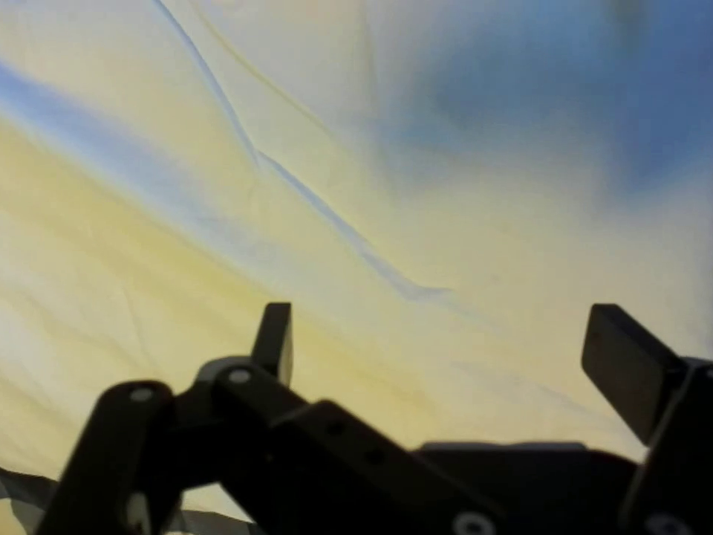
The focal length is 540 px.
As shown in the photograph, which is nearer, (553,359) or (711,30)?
(711,30)

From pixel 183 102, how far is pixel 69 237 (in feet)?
0.368

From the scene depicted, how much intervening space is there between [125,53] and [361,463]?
0.812ft

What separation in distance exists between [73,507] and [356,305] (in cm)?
20.4

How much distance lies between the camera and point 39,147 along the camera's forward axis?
28.2 centimetres

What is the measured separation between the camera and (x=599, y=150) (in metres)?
0.230

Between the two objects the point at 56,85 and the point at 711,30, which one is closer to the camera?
the point at 711,30

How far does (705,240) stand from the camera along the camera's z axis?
0.235 metres

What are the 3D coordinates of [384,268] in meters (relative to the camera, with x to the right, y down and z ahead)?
(0.013, 0.001, 0.268)

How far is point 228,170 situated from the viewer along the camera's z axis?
0.866ft

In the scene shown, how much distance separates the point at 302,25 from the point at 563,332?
189 millimetres

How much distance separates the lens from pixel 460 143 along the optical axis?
241mm

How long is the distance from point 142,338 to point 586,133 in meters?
0.266

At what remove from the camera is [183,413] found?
0.361 feet

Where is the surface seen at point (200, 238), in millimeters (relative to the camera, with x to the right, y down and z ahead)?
(-81, -15, 279)

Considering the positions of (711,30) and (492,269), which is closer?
(711,30)

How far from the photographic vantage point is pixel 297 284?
27.9cm

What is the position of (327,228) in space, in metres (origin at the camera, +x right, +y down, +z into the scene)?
(-0.014, -0.019, 0.265)

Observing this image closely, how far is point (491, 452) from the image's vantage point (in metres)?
0.097

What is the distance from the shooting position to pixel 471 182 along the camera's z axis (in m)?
0.246

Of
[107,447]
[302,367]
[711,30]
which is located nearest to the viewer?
[107,447]

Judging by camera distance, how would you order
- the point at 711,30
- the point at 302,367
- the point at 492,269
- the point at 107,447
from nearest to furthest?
the point at 107,447 < the point at 711,30 < the point at 492,269 < the point at 302,367

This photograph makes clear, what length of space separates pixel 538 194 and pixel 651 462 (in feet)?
0.562
